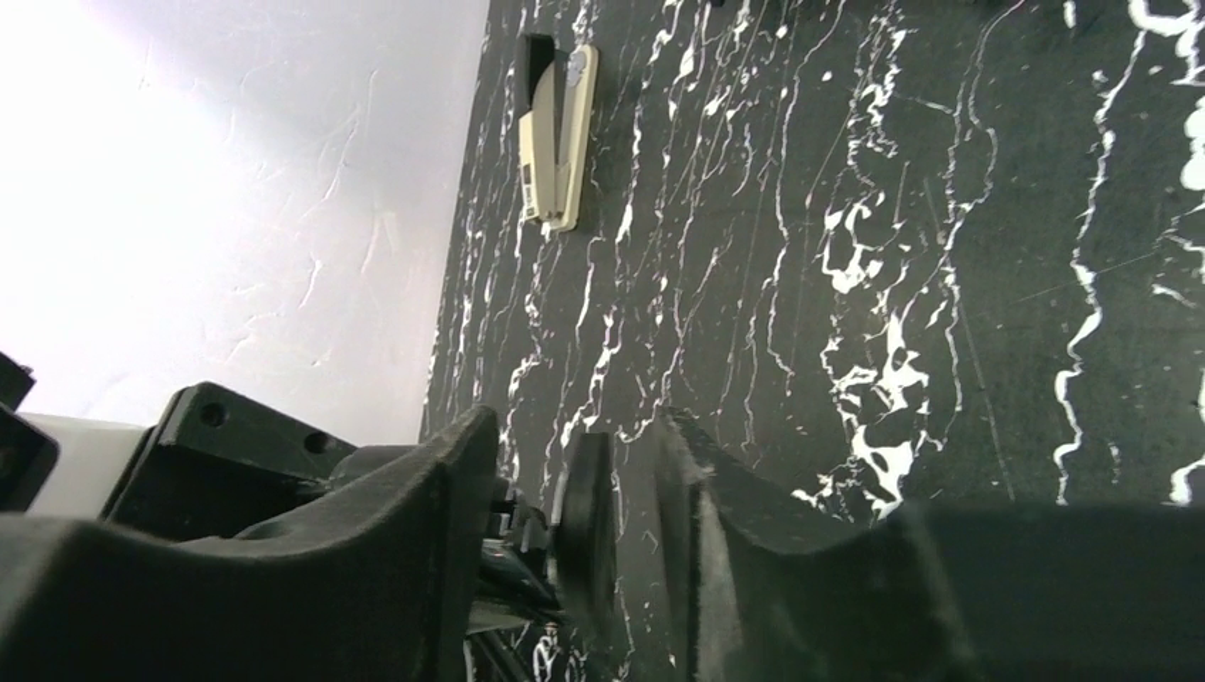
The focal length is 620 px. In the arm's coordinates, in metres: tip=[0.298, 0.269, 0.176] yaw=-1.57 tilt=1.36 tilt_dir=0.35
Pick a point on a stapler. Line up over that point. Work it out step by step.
Stapler: at (559, 74)
Spot straight below the gripper: (939, 454)
Offset right in the image ≈ -0.229 m
Offset up in the image ≈ 0.319 m
Image right, in the arm's axes = (cos(yaw), sin(yaw)) = (cos(-1.57), sin(-1.57)) = (0.001, -1.000)
Image up, in the arm's axes = (-sin(yaw), cos(yaw)) = (1.000, 0.001)
Move = offset right × image right + offset up × image up = -0.229 × (0.001, -1.000) + 0.319 × (1.000, 0.001) = (0.319, 0.229) m
New position = tip + move = (0.298, 0.269) + (0.319, 0.229) = (0.617, 0.498) m
Distance to move = √(0.319² + 0.229²) = 0.393 m
Already lined up (within 0.02 m)? 0.393 ≥ 0.02, so no
